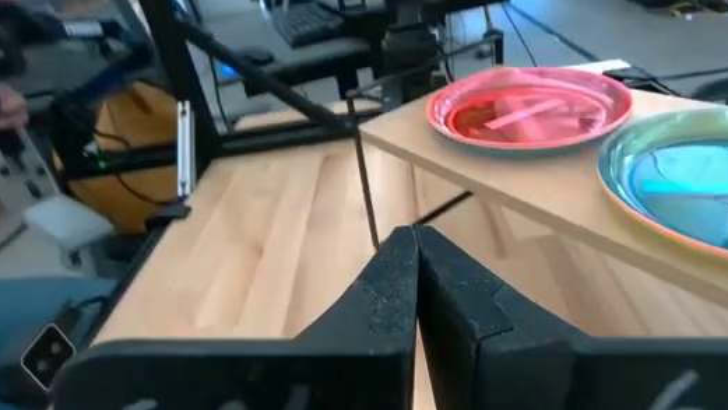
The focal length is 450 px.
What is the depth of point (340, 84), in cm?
104.5
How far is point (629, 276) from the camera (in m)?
0.401
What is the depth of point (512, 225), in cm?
49.1
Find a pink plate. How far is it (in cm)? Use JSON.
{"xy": [513, 108], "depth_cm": 39.1}
